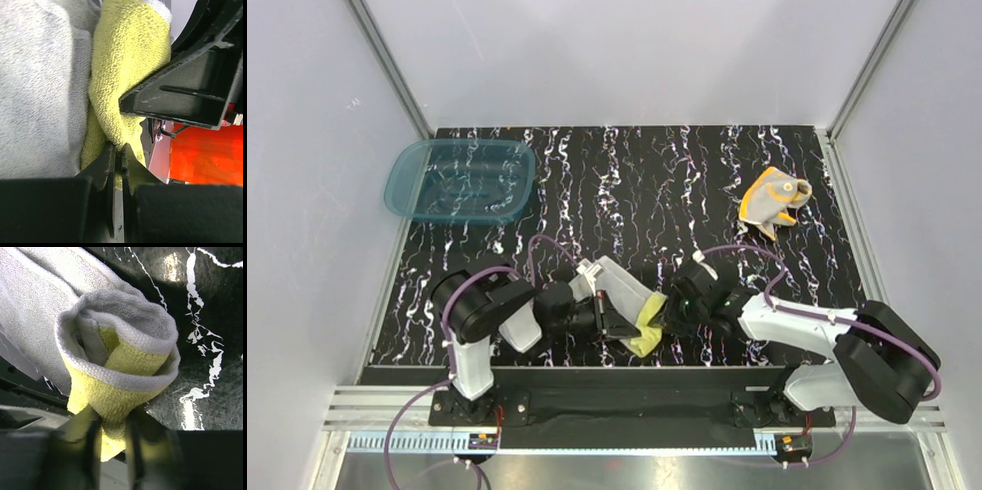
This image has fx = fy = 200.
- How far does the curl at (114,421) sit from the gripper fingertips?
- approx 0.046 m
